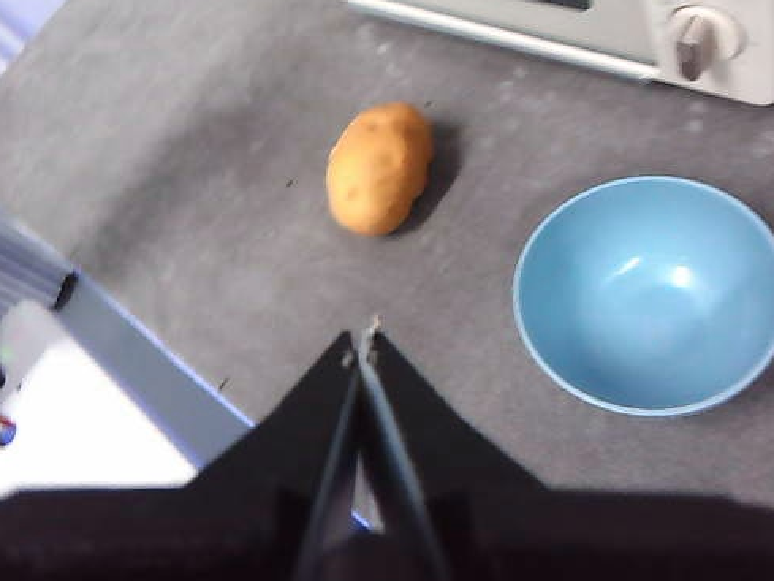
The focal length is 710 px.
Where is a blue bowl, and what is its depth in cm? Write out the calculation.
Pixel: (652, 284)
Edges: (652, 178), (652, 415)
Size in the image = 415 - 178 = 237 px
Physical size ~ 11.7 cm
Distance from the camera = focal length * physical size / size in the image = 710 * 11.7 / 237 = 35.1 cm
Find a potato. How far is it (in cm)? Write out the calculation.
Pixel: (377, 162)
Edges: (342, 226), (414, 108)
Size in the image = sqrt((414 - 342)**2 + (226 - 108)**2) = 138 px
Physical size ~ 9.1 cm
Distance from the camera = focal length * physical size / size in the image = 710 * 9.1 / 138 = 46.8 cm
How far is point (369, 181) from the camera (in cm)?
44.9
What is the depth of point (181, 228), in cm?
57.7
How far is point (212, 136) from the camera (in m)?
0.62
